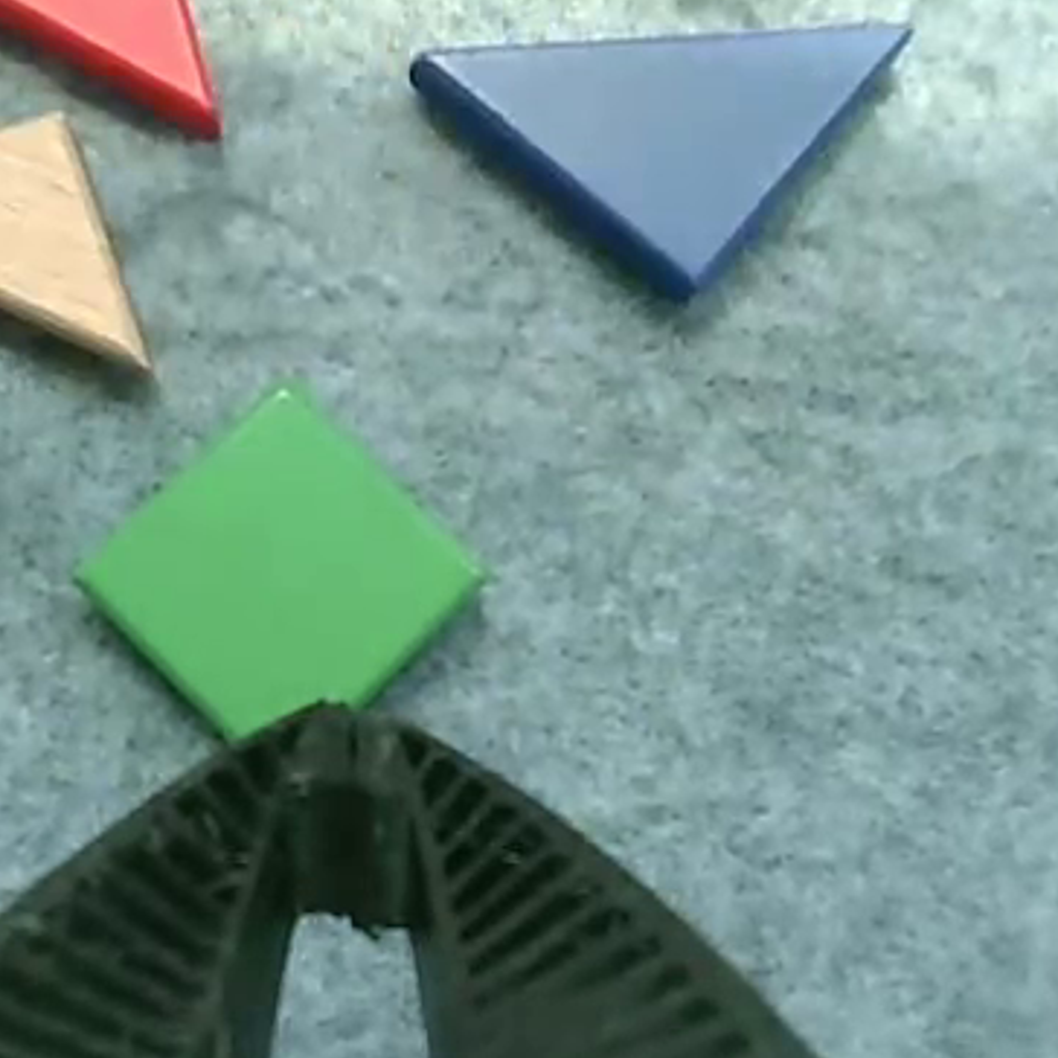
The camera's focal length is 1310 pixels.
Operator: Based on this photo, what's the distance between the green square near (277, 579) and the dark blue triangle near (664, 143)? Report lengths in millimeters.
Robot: 75 millimetres
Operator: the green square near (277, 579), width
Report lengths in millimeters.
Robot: 35 millimetres
